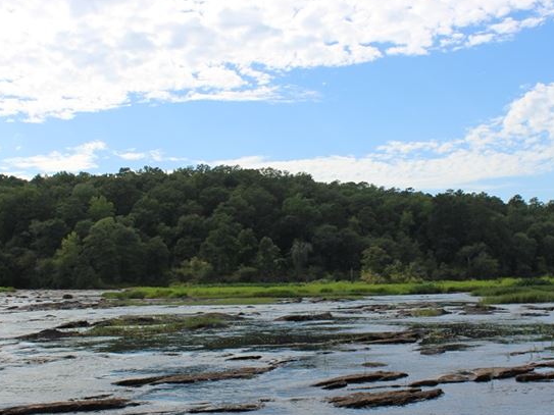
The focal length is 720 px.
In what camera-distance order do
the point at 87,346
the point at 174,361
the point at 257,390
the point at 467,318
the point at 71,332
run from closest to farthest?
1. the point at 257,390
2. the point at 174,361
3. the point at 87,346
4. the point at 71,332
5. the point at 467,318

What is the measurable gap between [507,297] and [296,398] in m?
59.0

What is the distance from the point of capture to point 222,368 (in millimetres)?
26454

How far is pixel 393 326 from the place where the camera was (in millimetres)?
44962

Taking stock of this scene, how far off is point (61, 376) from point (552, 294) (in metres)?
65.8

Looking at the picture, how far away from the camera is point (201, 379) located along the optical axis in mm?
23568

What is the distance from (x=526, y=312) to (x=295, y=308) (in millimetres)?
20856

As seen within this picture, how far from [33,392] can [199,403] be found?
18.8 feet

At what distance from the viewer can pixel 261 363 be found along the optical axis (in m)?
27.8

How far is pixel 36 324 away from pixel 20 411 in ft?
107

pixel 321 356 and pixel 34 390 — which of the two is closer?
pixel 34 390

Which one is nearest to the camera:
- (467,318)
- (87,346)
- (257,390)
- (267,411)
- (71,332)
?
(267,411)

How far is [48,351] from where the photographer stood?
32729 millimetres

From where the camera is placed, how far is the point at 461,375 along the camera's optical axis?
76.9 ft

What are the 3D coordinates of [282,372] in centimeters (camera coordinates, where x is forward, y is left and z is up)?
(2547, -18, -584)

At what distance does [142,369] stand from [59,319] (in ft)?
99.3

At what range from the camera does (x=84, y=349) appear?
3336 centimetres

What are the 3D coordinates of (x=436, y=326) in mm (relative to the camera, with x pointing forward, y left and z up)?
(43749, -9574, -7208)

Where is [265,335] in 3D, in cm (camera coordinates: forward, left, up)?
(3944, 62, -704)

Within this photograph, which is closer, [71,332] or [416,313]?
[71,332]

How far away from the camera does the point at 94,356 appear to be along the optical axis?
30586 millimetres

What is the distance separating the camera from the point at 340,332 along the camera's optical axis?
40.7 meters

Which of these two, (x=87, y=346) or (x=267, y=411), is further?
(x=87, y=346)
